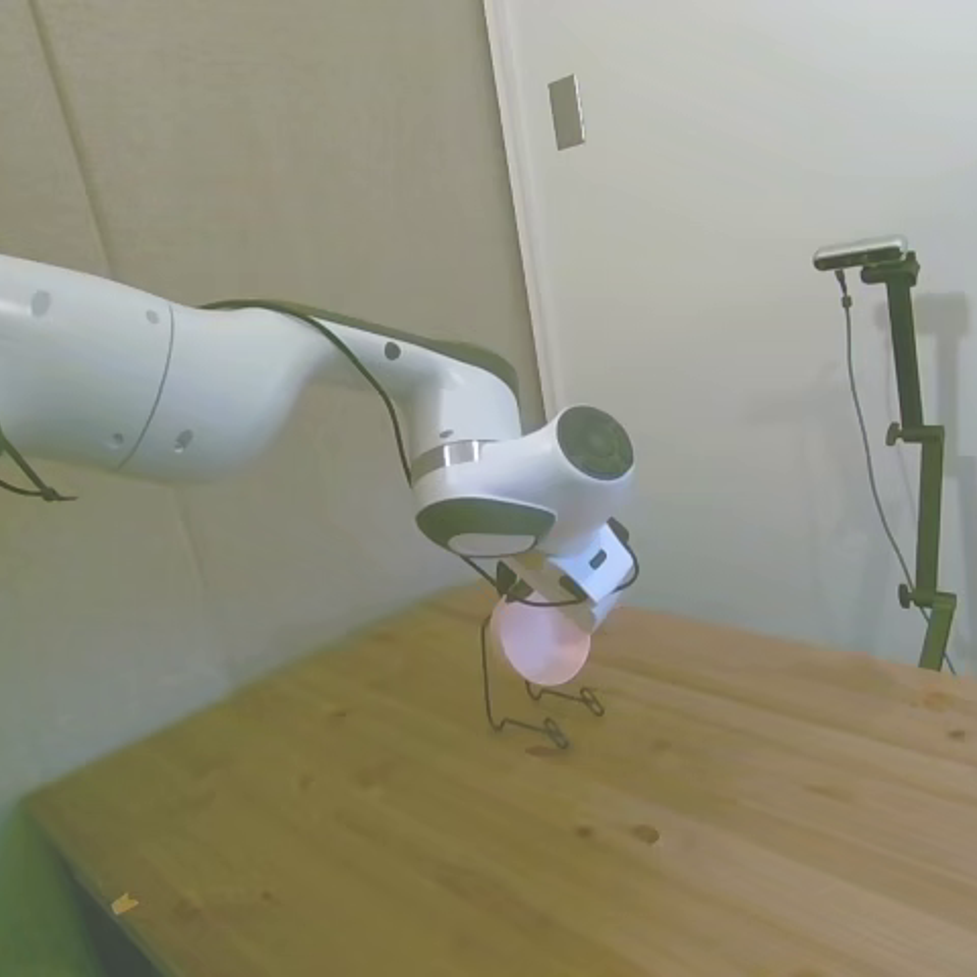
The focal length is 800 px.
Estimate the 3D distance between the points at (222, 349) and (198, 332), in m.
0.015
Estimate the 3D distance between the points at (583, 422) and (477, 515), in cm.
11.0
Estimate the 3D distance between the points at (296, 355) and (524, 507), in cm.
20.0
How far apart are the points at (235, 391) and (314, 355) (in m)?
0.089
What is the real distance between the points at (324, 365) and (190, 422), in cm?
14.1
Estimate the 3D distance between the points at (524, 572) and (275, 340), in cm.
37.1
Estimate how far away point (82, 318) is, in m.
0.415
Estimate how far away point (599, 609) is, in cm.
76.3
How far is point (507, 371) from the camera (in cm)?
68.7
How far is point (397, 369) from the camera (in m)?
0.627
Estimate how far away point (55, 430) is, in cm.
41.9
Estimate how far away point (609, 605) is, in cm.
77.6
